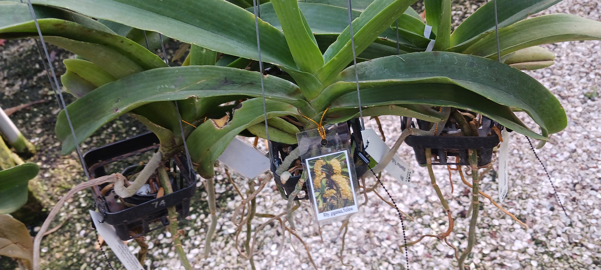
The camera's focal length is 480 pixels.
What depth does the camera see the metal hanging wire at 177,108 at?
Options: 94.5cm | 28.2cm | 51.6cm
51.6cm
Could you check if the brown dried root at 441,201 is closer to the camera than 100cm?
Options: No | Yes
Yes
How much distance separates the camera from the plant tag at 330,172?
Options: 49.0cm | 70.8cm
49.0cm
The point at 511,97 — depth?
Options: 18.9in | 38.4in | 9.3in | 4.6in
18.9in
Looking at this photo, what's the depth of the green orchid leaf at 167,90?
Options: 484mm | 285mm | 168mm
484mm
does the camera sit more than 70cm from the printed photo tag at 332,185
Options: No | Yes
No
